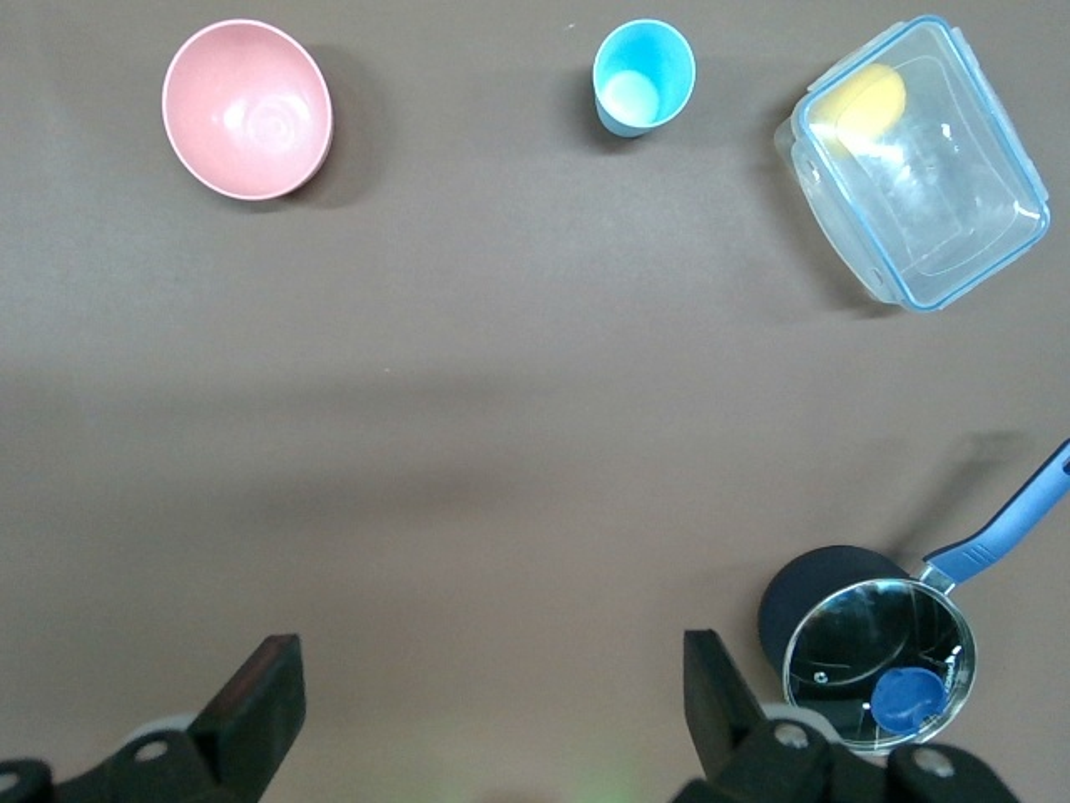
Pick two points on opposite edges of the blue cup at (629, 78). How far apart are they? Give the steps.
Physical size ≈ 8.3 cm
Endpoints: (594, 78), (694, 78)
Size in the image = 694 - 594 = 100 px
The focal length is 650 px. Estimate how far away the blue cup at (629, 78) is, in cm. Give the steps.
Distance from the camera = focal length × physical size / size in the image = 650 × 8.3 / 100 = 54.0 cm
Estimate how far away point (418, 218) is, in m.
0.58
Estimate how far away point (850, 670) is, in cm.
62.0
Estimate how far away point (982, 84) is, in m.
0.51
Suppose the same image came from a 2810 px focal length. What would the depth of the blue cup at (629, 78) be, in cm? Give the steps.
Distance from the camera = focal length × physical size / size in the image = 2810 × 8.3 / 100 = 233.2 cm
